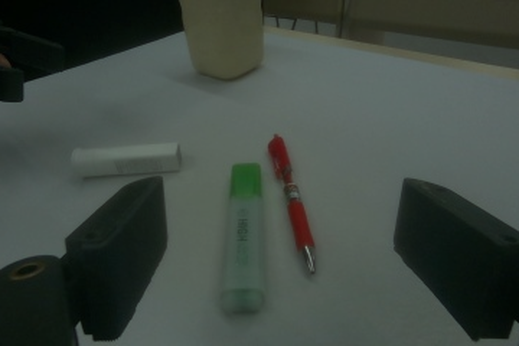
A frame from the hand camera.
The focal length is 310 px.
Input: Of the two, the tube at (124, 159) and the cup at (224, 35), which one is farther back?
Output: the cup
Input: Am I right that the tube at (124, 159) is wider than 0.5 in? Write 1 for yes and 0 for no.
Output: 1
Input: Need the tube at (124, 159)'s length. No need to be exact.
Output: about 4 in
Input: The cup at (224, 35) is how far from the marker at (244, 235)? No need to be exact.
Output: about 11 in
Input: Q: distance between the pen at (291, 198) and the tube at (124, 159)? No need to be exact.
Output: about 6 in
